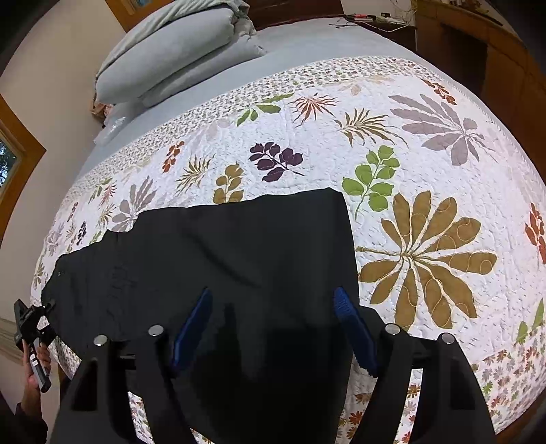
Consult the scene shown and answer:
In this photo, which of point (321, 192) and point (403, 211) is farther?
point (321, 192)

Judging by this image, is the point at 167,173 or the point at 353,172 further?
the point at 167,173

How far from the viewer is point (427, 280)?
133 mm

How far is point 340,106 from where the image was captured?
0.900 feet

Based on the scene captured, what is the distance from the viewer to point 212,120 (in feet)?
1.37

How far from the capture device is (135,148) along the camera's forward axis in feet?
1.81

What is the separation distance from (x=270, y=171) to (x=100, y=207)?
53.2 cm

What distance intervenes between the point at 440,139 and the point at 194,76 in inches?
33.25

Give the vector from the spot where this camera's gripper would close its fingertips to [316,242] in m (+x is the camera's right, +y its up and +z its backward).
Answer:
(0.038, 0.029, -0.051)

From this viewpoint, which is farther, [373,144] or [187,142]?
[187,142]

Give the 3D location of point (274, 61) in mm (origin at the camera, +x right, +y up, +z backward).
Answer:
(10, 546, -505)

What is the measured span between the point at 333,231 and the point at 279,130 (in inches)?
7.61

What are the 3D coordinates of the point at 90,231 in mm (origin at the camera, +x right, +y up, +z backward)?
(-495, 6, -416)

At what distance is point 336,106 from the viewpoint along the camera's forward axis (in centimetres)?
27.7

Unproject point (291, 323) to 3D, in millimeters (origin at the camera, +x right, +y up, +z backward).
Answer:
(16, -72, -156)

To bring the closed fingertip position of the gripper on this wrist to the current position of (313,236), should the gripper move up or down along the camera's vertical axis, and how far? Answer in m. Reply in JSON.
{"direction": "up", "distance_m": 0.034}

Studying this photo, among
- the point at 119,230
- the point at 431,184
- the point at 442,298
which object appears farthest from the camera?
the point at 119,230

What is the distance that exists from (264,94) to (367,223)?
0.38 metres

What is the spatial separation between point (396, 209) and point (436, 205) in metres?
0.05

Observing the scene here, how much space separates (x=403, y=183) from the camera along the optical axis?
0.18 meters

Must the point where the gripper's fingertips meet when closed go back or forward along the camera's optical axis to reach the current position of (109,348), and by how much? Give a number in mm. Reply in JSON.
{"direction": "back", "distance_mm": 73}

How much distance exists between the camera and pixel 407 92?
0.24m

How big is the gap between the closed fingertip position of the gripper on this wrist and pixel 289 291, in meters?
0.04

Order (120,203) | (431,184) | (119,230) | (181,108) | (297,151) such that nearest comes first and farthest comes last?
(431,184)
(297,151)
(119,230)
(120,203)
(181,108)

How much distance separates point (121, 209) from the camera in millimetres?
400

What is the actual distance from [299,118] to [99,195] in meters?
0.63

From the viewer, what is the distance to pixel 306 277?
168 mm
